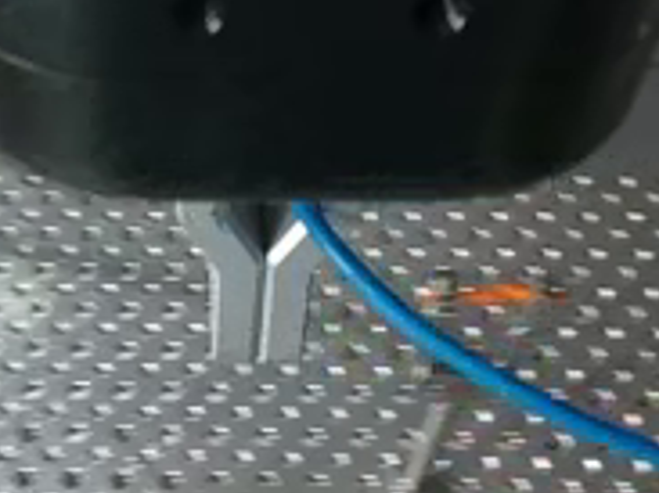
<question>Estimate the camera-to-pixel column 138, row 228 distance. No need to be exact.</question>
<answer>about 51 centimeters</answer>
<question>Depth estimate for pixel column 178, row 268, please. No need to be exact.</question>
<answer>about 50 centimeters</answer>
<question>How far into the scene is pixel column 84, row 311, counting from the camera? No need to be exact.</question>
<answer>about 48 centimeters</answer>
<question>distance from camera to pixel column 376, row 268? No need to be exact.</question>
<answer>about 50 centimeters</answer>
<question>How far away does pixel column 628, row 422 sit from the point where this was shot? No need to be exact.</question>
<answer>about 47 centimeters</answer>
